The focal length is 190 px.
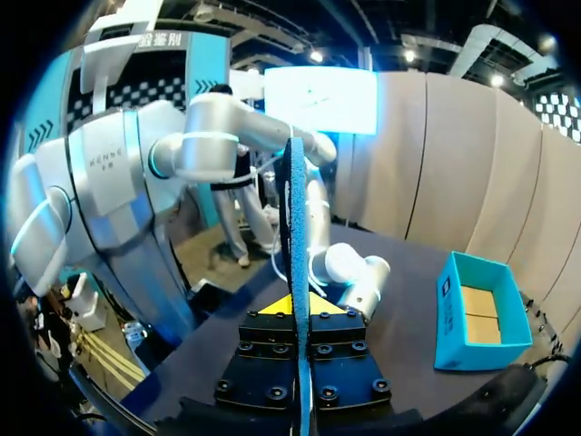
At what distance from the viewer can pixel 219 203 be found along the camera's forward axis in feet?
4.89

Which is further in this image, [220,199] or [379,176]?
[379,176]

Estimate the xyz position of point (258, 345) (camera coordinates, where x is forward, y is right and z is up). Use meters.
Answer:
(0.069, -0.020, -0.053)

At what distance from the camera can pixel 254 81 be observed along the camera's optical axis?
2.91 m

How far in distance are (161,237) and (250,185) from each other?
1015 millimetres

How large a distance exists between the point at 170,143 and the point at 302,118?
1.48m

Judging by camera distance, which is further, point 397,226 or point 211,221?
point 211,221

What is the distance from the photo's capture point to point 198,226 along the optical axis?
7.581ft

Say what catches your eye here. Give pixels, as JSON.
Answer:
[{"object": "insole", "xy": [296, 226]}]

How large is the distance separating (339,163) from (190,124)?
2.05m

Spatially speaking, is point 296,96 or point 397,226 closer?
point 296,96

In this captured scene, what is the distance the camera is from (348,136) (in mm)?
1921

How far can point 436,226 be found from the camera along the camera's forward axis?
1528mm

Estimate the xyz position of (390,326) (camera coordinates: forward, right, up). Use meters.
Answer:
(0.449, 0.250, -0.295)

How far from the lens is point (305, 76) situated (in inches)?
52.34

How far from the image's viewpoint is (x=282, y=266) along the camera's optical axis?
695mm

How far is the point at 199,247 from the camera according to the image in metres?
2.06

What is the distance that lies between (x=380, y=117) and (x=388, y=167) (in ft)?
1.69
